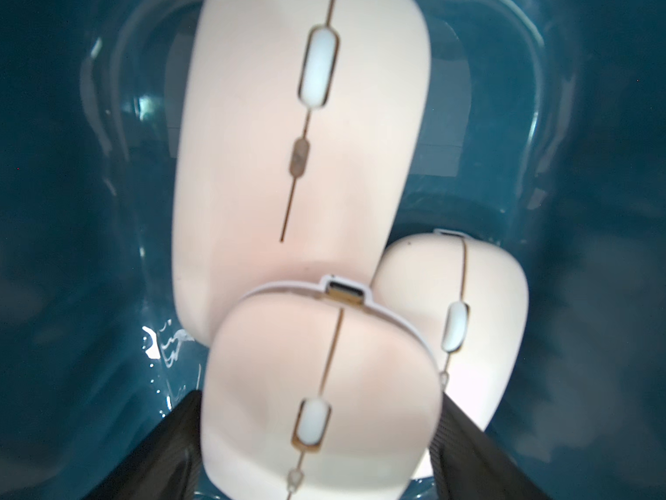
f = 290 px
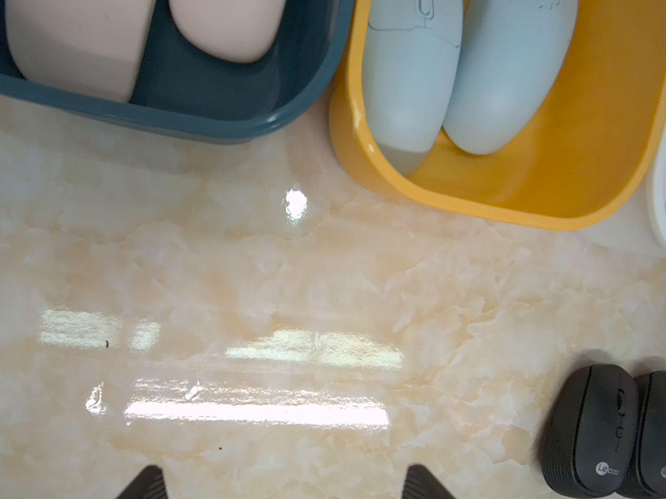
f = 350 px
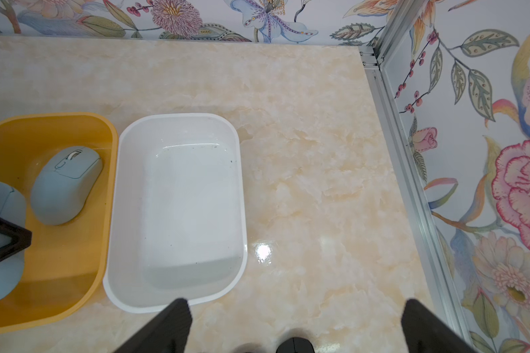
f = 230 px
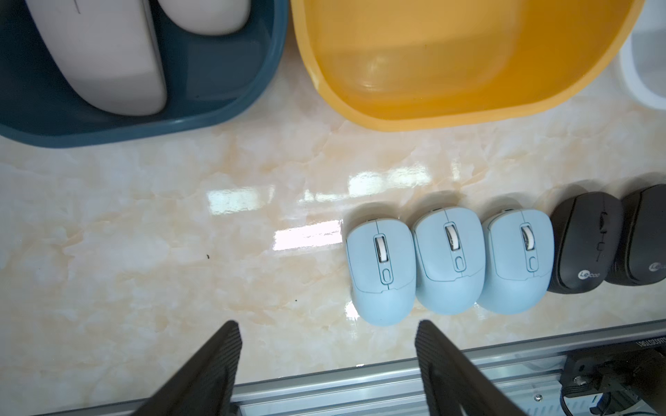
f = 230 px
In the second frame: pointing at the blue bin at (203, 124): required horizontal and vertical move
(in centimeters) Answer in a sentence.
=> Lining up the fingers on the blue bin at (203, 124) means moving them 3.2 centimetres left and 8.2 centimetres up.
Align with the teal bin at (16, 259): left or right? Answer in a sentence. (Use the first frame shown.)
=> The teal bin at (16, 259) lies to the gripper's left.
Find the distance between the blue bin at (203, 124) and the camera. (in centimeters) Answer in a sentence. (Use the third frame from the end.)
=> The depth of the blue bin at (203, 124) is 13.0 centimetres.
